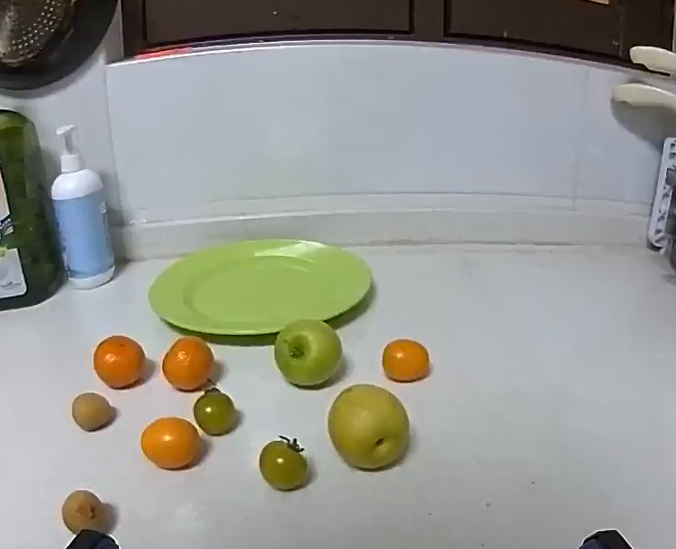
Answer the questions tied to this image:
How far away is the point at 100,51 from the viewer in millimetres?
576

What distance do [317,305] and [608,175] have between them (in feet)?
1.501

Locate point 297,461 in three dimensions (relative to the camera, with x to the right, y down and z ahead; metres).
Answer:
(-0.024, 0.107, 0.304)

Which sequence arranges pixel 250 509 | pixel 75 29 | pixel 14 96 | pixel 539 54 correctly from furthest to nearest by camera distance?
pixel 539 54
pixel 14 96
pixel 75 29
pixel 250 509

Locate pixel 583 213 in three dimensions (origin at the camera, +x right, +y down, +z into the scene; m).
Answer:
(0.327, -0.092, 0.691)

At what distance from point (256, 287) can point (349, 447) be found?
0.282 m

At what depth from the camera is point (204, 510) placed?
0.293m

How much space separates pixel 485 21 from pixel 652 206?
0.349 meters

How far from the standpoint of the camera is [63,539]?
0.872 feet

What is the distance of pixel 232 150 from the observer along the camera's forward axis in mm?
642

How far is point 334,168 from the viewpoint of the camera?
2.173 feet

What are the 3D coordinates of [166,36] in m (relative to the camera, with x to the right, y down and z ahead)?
(-0.216, -0.313, 0.640)

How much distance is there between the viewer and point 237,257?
618 millimetres

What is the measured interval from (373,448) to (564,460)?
0.430 feet

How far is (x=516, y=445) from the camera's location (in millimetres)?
342

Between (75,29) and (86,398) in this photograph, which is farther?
(75,29)

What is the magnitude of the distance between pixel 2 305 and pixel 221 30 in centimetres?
42.2

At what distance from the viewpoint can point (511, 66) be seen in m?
0.624

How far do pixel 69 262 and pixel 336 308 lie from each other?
0.320 metres

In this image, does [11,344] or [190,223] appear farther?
[190,223]

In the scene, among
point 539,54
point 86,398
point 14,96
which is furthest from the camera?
point 539,54

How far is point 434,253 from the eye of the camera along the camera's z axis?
0.662m
